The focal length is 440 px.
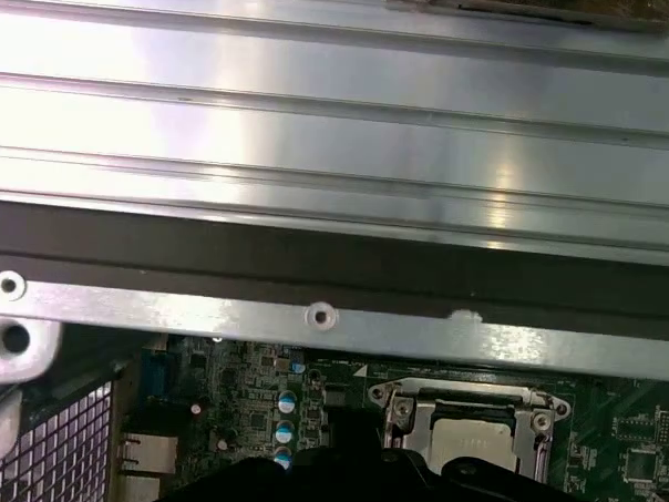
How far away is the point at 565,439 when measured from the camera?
0.225 meters

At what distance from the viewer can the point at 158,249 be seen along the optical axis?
7.1 cm

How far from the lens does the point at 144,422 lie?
0.199 metres

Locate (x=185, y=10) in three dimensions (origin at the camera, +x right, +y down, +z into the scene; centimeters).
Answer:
(-7.9, -12.8, 23.2)

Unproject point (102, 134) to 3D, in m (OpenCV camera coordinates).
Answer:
(-0.125, -0.062, 0.232)

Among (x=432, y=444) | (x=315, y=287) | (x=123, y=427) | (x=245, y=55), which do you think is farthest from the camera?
(x=245, y=55)

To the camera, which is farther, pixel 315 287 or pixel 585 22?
pixel 585 22

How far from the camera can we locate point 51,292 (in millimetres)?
70

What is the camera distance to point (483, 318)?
0.233ft

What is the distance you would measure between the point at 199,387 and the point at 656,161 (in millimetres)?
278

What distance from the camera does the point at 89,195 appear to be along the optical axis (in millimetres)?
235

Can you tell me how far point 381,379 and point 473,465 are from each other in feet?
0.367

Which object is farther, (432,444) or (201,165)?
(201,165)

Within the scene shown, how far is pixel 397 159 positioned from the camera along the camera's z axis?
0.244 m

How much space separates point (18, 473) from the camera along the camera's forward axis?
0.128m

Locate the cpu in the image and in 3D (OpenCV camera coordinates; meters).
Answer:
[473,439], at (0.069, 0.093, 0.216)

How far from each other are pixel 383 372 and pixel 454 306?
0.161m

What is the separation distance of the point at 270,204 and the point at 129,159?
0.080 meters
